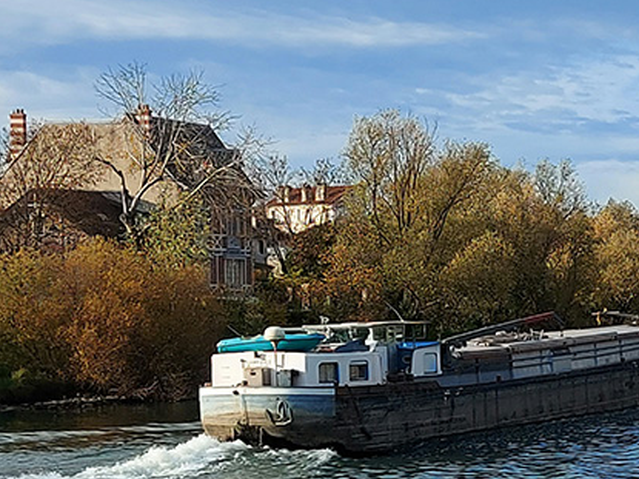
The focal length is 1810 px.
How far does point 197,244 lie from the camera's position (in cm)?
5504

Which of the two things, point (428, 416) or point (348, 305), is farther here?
point (348, 305)

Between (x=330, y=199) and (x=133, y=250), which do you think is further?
(x=330, y=199)

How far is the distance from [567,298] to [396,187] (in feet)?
21.5

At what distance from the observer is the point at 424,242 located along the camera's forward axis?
2159 inches

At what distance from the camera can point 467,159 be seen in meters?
59.0

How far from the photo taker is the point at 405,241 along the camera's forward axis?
5515 centimetres

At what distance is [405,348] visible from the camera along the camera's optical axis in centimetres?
3560

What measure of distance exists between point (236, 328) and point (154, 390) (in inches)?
207

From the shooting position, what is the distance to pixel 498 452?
1357 inches

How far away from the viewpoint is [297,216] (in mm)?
71705

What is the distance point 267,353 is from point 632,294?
1126 inches

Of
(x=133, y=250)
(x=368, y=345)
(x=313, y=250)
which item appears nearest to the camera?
(x=368, y=345)

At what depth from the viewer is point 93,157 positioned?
199 feet

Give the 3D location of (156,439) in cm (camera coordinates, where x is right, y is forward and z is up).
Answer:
(-307, 3664, -390)

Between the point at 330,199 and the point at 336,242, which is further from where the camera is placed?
the point at 330,199

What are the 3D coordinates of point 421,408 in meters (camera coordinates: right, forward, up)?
(1.95, 34.95, -3.24)

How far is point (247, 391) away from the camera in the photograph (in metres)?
33.6

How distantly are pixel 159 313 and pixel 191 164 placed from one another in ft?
47.6

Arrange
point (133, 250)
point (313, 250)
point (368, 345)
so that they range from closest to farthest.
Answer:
1. point (368, 345)
2. point (133, 250)
3. point (313, 250)

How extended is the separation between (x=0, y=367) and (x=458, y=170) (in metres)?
17.3

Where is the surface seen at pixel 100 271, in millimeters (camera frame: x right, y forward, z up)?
(-5215, 46503, -792)

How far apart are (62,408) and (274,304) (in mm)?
11118
